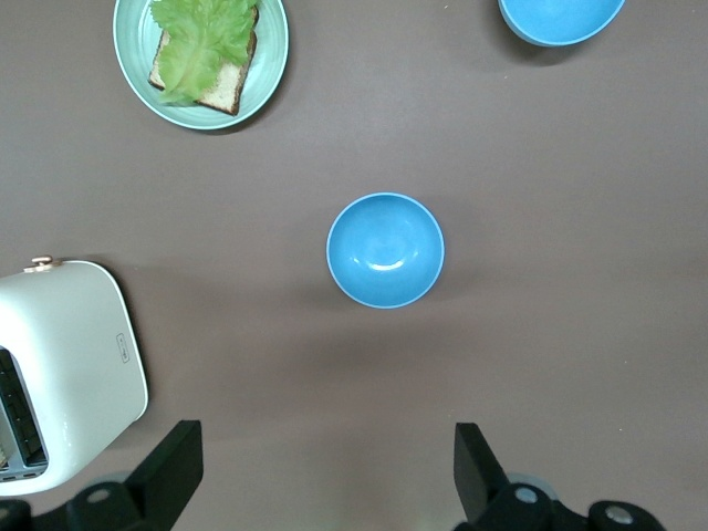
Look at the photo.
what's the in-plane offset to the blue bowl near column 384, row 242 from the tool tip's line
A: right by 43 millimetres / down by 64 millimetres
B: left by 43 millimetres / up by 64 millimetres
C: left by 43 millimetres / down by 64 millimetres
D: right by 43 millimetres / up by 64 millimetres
D

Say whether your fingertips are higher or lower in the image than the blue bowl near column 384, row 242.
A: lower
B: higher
A

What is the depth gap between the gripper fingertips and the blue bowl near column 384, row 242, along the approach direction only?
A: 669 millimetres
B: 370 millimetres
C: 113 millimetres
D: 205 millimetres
B

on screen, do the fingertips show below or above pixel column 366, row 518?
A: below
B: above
B

